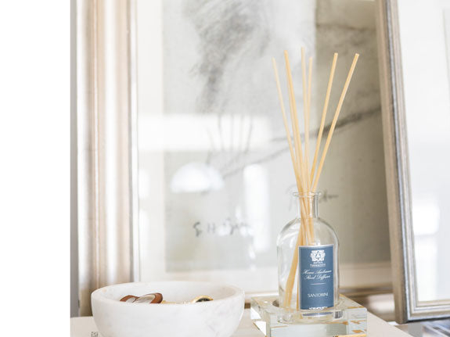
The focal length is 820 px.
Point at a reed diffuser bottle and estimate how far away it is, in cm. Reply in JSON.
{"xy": [308, 229], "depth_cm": 76.7}
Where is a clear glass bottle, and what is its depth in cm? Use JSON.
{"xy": [307, 261], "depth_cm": 74.0}
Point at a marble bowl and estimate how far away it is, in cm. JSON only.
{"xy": [167, 315], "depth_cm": 65.8}
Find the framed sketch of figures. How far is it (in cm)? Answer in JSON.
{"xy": [449, 121], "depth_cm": 90.5}
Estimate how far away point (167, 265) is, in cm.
88.1
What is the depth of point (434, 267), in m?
0.876
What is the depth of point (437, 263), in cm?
87.8
